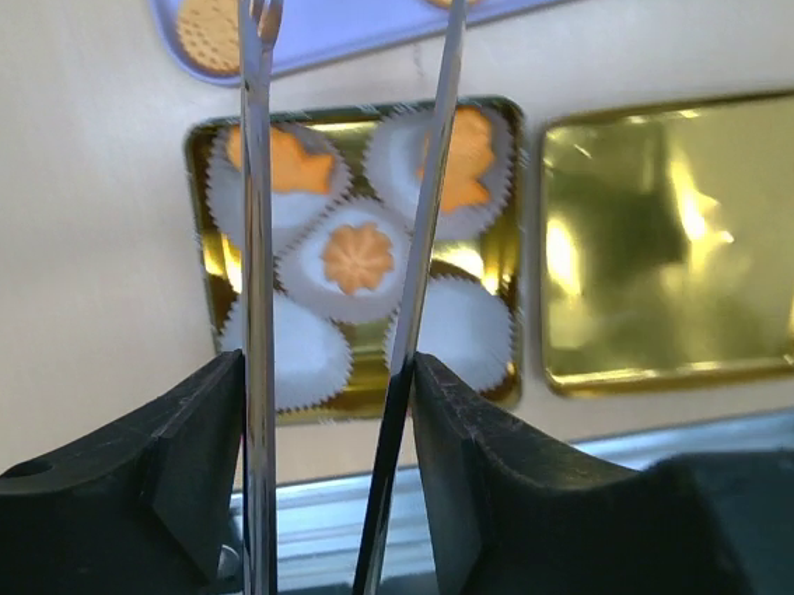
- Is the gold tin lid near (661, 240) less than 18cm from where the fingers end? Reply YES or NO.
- NO
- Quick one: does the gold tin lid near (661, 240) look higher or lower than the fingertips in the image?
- higher
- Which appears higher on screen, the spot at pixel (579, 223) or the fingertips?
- the spot at pixel (579, 223)
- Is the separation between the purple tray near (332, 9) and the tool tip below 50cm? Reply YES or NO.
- YES
